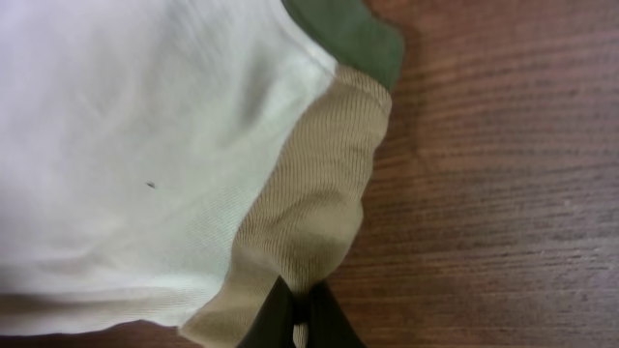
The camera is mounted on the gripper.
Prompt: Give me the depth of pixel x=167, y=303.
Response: The camera is separated from pixel x=167, y=303 by 14.0 centimetres.

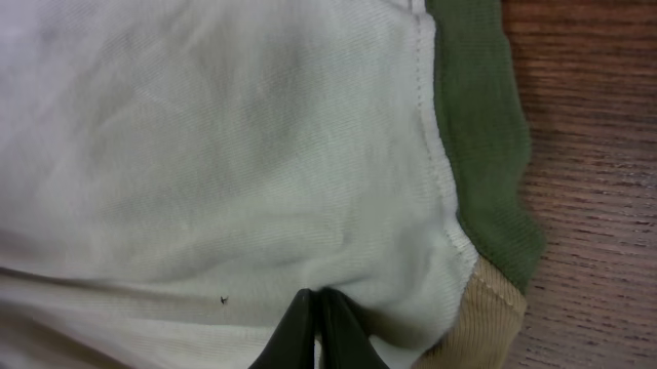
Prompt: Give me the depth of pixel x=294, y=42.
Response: The camera is separated from pixel x=294, y=42 by 9.3 centimetres.

